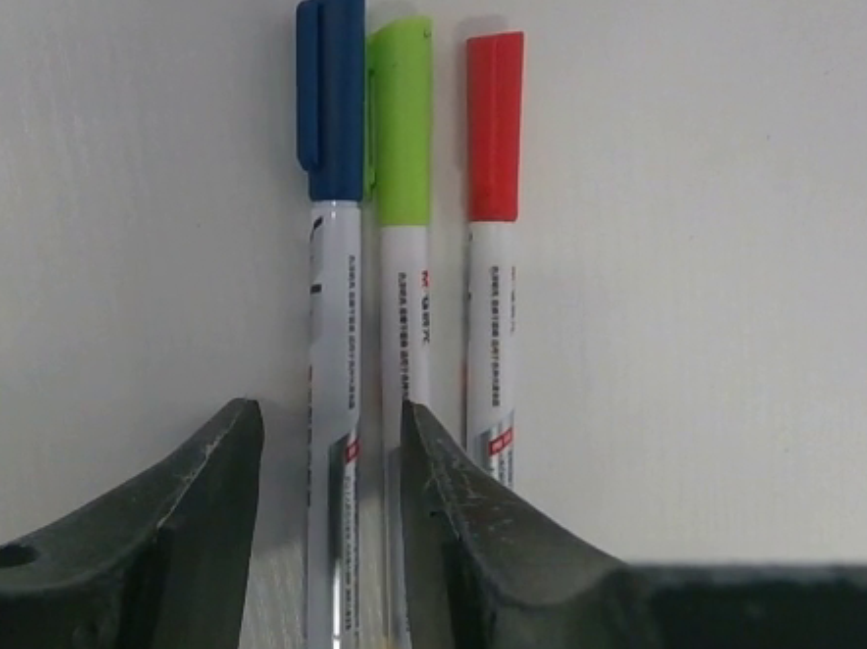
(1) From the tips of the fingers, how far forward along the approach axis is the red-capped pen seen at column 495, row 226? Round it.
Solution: 0.04 m
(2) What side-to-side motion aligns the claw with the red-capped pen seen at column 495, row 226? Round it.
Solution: right: 0.03 m
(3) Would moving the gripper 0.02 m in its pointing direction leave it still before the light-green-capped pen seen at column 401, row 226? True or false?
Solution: true
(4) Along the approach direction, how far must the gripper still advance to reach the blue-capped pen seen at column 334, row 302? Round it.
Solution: 0.02 m
